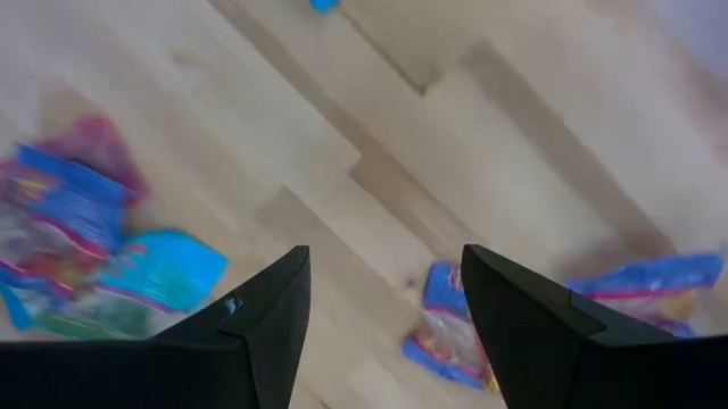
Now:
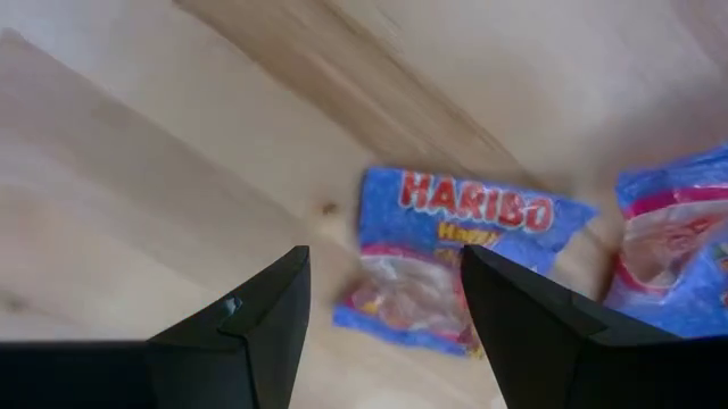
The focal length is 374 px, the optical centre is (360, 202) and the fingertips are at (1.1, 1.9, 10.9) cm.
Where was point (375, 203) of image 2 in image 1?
[436, 283]
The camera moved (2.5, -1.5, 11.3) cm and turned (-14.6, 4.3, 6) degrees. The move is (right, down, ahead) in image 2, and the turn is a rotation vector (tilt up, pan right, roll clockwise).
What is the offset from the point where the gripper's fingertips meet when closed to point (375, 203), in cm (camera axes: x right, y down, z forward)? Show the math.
In image 1: (436, 283)
Lens distortion: small
Corrected for the turn = (436, 283) rotated by (14.6, -4.3, -6) degrees = (409, 180)
Disparity in x = 409 - 375 = 34 px
Pixels from centre = 409 - 360 = 49 px
Depth = (focal length * move right - pixels from centre * move ahead) / disparity = (374 * 2.5 - 49 * 11.3) / 34 = (935 - 553.7) / 34 = 381.3 / 34 = 11.2 cm
Right of the camera = (x - centre x) * depth / focal length = (375 - 360) * 11.2 / 374 = 0.4 cm
Down from the camera = (y - centre y) * depth / focal length = (203 - 202) * 11.2 / 374 = 0.0 cm
Offset = (right, down, depth) - fingertips = (0.4, 0.0, 11.2) - (1.1, 1.9, 10.9) = (-0.7, -1.9, 0.3) cm
Between the fingers? maybe
